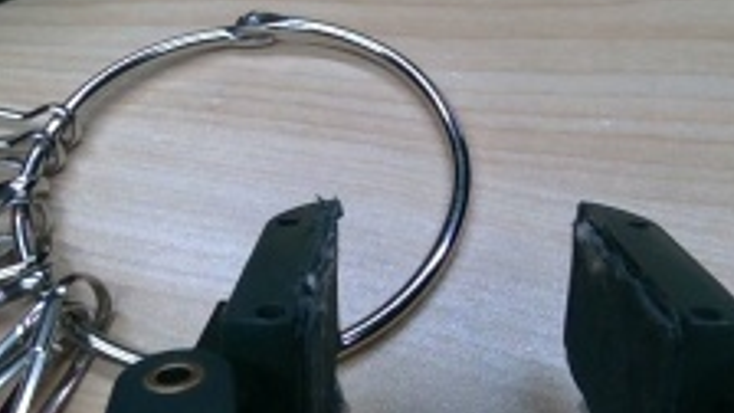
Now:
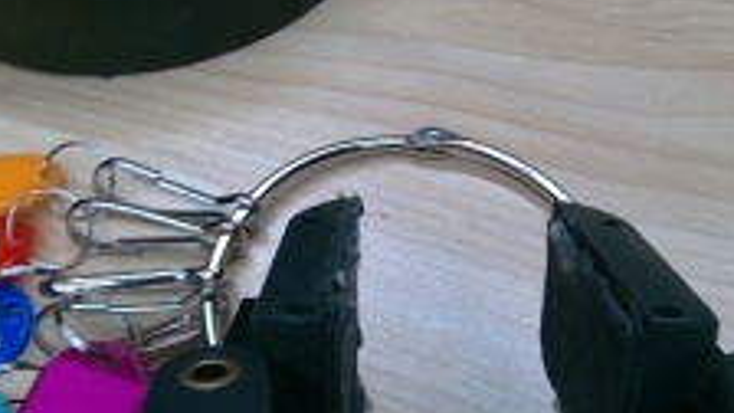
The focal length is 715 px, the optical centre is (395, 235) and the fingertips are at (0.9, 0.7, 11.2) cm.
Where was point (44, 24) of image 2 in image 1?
out of view
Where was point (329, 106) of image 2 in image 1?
[152, 16]
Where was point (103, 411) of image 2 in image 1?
out of view
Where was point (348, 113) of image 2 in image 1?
[172, 19]
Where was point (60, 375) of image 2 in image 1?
out of view
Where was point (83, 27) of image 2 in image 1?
out of view
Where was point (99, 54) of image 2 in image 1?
out of view
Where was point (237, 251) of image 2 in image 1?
[55, 166]
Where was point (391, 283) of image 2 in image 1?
[219, 170]
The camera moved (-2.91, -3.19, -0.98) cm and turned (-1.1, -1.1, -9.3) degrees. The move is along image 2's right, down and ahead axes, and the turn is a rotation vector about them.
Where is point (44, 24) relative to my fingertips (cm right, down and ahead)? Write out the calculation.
In image 1: out of view, so can't triangulate
Depth ~ 16.9 cm
Right of the camera = (x - centre x) * depth / focal length = (44 - 395) * 16.9 / 715 = -8.3 cm
Down from the camera = (y - centre y) * depth / focal length = (24 - 235) * 16.9 / 715 = -5.0 cm
From the fingertips = (right, down, depth) - fingertips = (-8.3, -5.0, 16.9) - (0.9, 0.7, 11.2) = (-9.2, -5.7, 5.7) cm
Is that point where the fingertips would close? no
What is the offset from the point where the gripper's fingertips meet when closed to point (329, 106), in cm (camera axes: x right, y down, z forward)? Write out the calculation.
In image 1: (152, 16)
Lens distortion: small
Without the rotation = (152, 16) rotated by (1.1, 1.1, 9.3) degrees = (205, -33)
Parallax in y = -33 - 106 = -139 px
Pixels from centre = -33 - 235 = -268 px
Depth = (focal length * move down - pixels from centre * move ahead) / parallax = (715 * (-3.19) - (-268) * (-0.98)) / (-139) = (-2280.85 - 262.64) / (-139) = -2543.49 / (-139) = 18.3 cm
Right of the camera = (x - centre x) * depth / focal length = (329 - 395) * 18.3 / 715 = -1.7 cm
Down from the camera = (y - centre y) * depth / focal length = (106 - 235) * 18.3 / 715 = -3.3 cm
From the fingertips = (right, down, depth) - fingertips = (-1.7, -3.3, 18.3) - (0.9, 0.7, 11.2) = (-2.6, -4.0, 7.1) cm
Is that point where the fingertips would close? no
